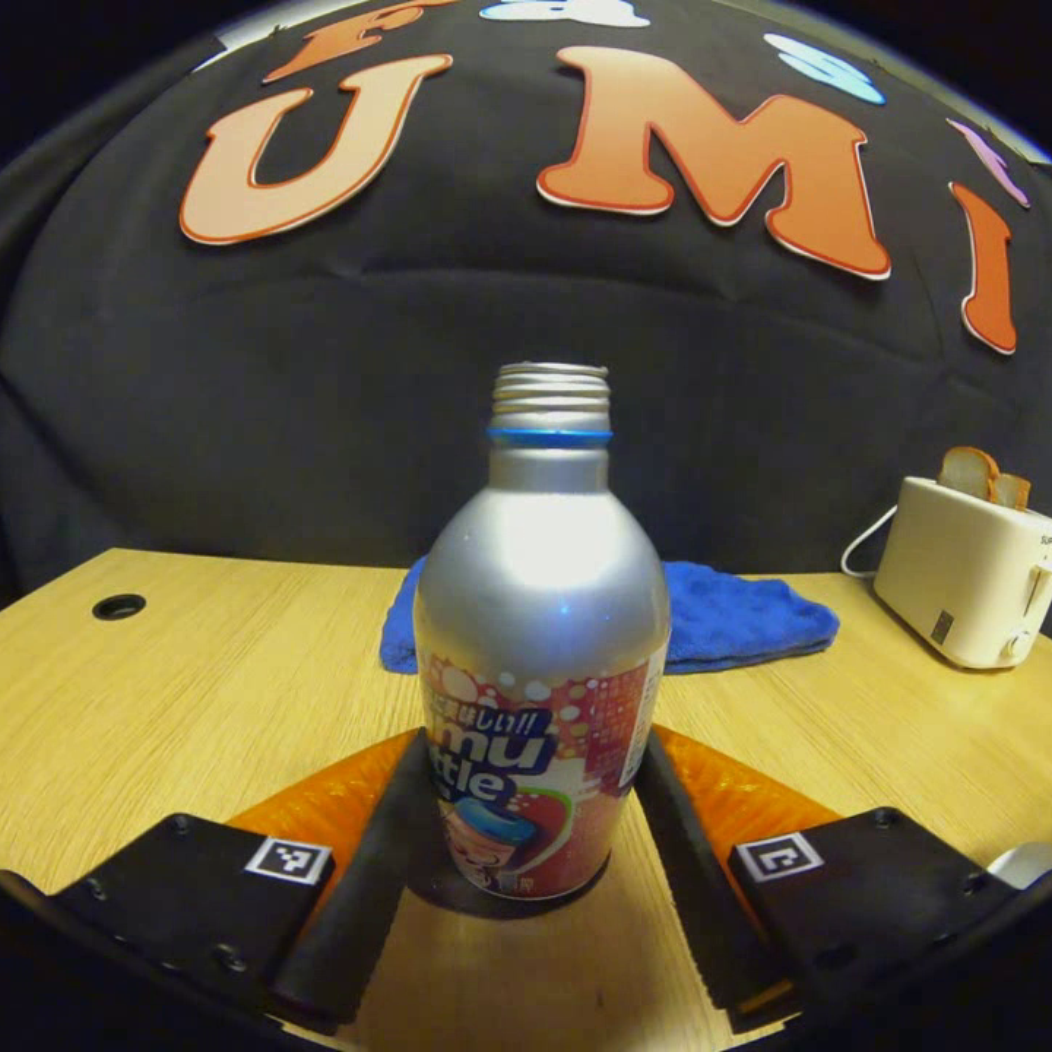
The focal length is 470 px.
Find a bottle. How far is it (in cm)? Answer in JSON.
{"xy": [541, 593], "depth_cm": 9.0}
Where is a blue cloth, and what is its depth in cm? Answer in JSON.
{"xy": [748, 623], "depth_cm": 30.9}
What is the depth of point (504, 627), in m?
0.089
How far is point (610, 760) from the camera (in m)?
0.101
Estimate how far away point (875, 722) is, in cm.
22.0
